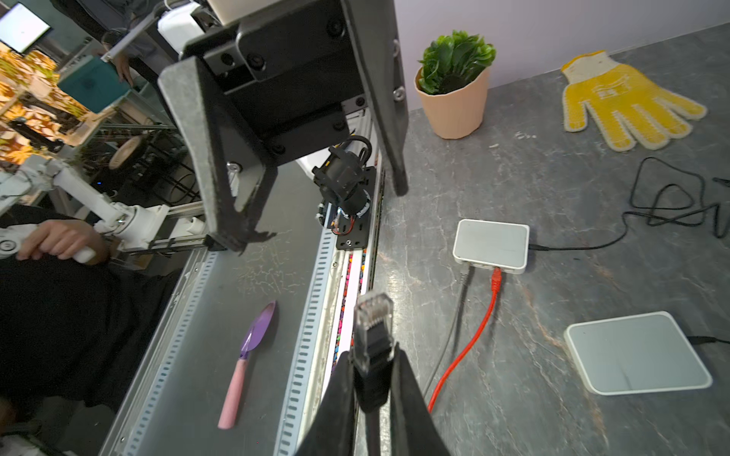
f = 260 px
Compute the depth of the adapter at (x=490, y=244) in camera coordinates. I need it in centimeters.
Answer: 40.4
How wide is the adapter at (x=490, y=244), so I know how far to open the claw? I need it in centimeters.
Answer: 7.2
